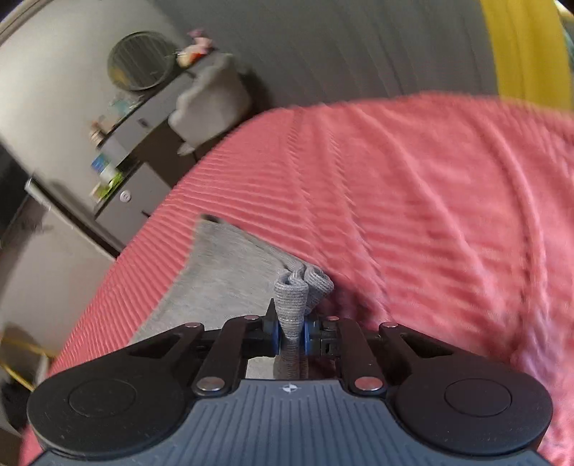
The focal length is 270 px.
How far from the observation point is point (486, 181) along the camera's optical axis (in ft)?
0.543

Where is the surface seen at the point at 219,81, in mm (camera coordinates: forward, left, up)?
(1034, 328, 760)

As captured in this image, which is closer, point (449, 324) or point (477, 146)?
point (449, 324)

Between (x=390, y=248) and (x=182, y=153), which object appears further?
(x=182, y=153)

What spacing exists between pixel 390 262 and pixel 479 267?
64mm

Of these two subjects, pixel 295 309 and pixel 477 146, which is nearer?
pixel 295 309

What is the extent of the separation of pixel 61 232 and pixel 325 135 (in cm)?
181.7

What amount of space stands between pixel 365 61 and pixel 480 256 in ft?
3.285

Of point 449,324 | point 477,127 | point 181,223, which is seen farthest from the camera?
point 181,223

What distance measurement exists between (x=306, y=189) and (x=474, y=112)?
21.6cm

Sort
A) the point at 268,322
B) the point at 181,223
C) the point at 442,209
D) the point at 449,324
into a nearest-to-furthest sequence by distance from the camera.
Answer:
the point at 268,322
the point at 449,324
the point at 442,209
the point at 181,223

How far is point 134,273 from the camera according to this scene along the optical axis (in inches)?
16.23

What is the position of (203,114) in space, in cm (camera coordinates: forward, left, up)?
(108.9, 40.4, 61.2)

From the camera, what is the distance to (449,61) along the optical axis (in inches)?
23.59

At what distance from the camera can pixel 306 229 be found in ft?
0.794

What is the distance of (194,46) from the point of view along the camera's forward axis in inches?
49.92

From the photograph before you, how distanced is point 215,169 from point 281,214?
235 millimetres

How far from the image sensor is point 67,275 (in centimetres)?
134.5

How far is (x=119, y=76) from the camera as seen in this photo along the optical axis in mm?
1167

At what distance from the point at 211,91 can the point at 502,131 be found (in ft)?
3.877

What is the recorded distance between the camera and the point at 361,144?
28.0cm

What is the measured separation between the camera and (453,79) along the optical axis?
2.109 feet

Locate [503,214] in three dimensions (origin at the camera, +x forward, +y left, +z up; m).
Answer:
(0.143, -0.149, 0.022)
